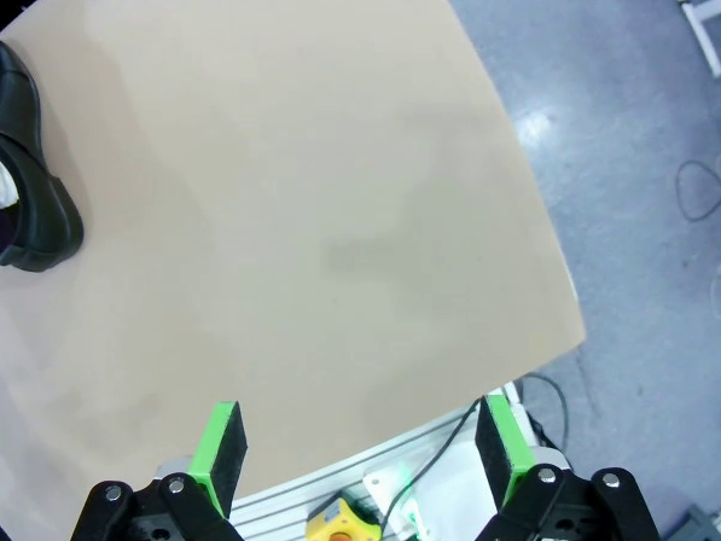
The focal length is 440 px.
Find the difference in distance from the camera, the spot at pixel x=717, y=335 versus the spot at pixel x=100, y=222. approximately 1.05m
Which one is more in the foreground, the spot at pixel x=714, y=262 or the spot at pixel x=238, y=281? the spot at pixel x=238, y=281
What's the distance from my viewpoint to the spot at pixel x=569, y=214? approximately 1.30m
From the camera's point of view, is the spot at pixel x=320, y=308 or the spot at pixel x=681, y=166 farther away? the spot at pixel x=681, y=166
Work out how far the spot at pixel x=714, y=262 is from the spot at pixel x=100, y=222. approximately 1.95m
